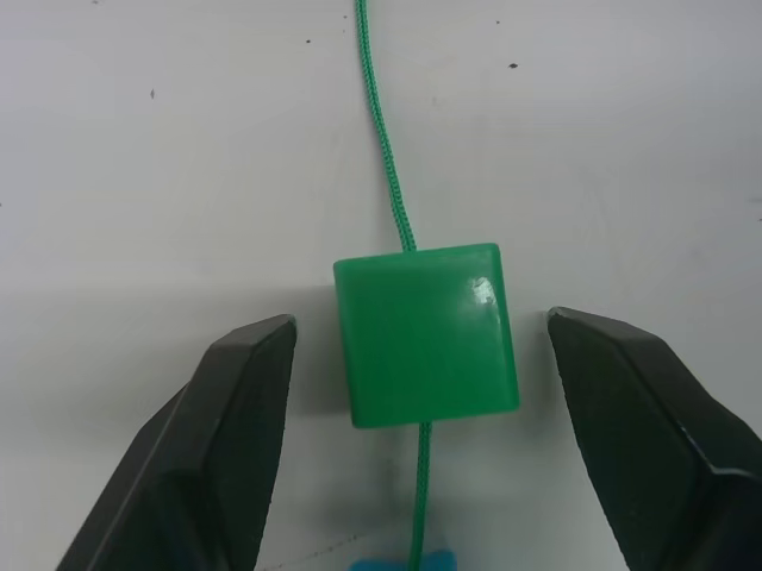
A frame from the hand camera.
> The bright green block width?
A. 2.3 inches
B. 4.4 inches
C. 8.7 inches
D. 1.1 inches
D
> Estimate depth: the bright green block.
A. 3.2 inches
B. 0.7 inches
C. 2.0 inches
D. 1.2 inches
A
